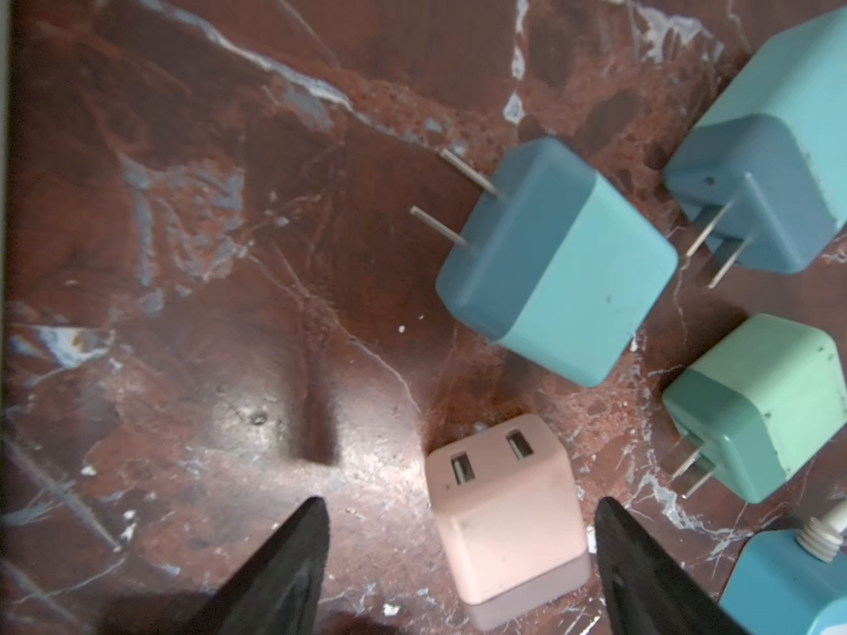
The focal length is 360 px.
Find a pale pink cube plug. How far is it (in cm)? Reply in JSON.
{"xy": [503, 518], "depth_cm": 9.6}
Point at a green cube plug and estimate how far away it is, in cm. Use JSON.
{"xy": [759, 406], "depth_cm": 10.6}
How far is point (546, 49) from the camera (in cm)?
9.0
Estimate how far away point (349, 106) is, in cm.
8.4
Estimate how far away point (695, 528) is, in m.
0.158
